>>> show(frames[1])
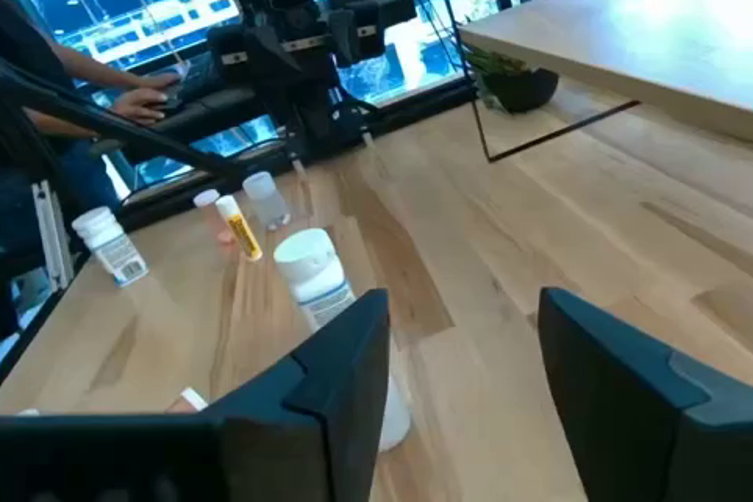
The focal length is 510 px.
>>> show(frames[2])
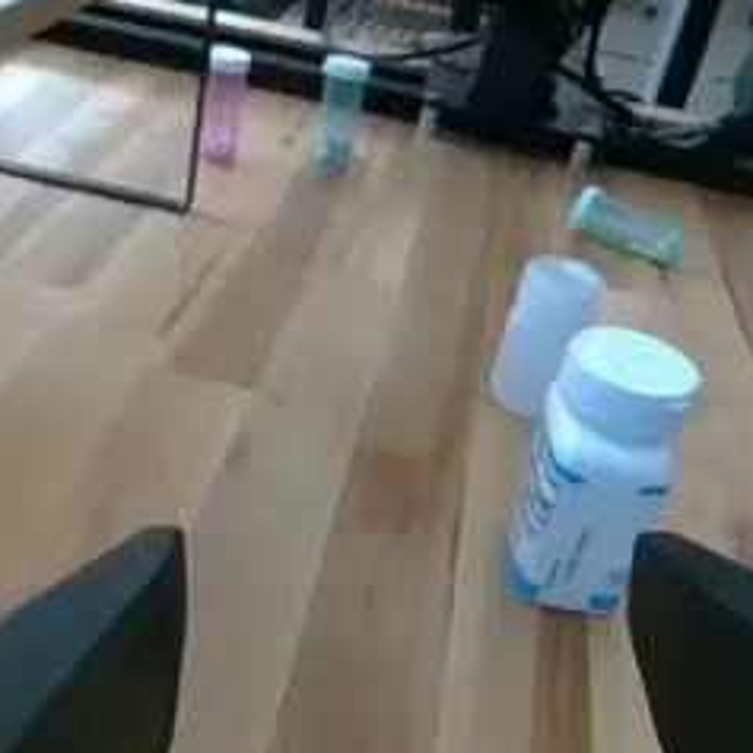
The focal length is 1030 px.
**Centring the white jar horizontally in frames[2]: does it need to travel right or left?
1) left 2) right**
1

